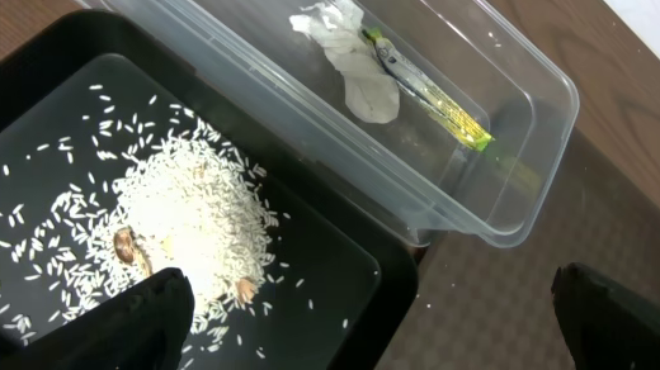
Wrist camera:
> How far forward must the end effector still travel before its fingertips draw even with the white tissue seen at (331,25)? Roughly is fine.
23 centimeters
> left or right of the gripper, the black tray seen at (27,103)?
left
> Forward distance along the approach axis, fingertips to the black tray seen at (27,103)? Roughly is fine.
16 centimeters
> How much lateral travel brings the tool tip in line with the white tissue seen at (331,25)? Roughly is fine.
left by 3 centimeters
